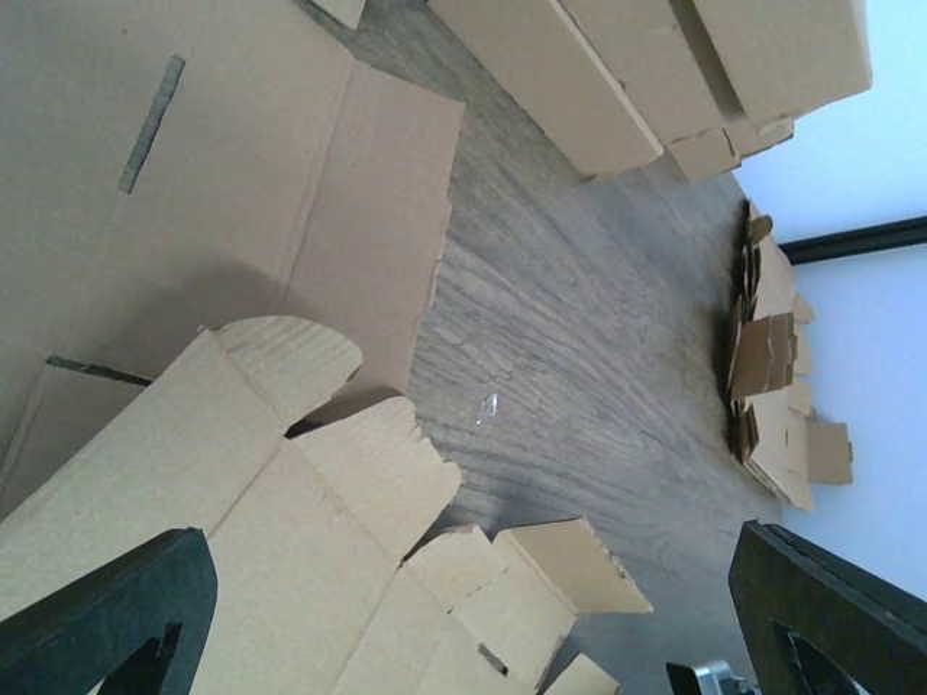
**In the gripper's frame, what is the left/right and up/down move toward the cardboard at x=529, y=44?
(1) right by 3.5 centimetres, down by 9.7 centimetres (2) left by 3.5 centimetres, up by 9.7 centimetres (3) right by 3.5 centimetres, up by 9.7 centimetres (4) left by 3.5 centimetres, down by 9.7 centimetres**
3

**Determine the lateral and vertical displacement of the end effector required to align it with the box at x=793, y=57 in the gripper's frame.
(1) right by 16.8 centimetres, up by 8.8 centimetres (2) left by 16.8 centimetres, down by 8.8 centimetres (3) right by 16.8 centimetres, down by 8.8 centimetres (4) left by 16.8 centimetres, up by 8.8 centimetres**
1

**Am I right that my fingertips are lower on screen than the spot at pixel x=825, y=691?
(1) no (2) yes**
1

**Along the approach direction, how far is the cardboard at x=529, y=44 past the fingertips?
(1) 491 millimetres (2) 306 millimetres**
2

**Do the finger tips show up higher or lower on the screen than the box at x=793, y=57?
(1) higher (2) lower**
2

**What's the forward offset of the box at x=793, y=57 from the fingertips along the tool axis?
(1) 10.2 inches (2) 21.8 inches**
1

